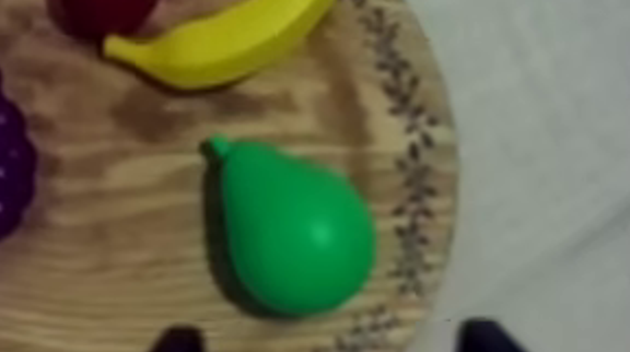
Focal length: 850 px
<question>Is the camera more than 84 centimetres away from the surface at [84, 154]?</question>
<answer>No</answer>
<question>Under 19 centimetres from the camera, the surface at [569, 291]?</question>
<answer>No</answer>
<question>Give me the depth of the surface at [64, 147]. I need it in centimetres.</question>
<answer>About 40.5 centimetres.</answer>
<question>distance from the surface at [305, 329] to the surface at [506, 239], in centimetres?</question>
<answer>Around 12.9 centimetres, point to point.</answer>
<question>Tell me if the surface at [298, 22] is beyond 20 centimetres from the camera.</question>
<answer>Yes</answer>
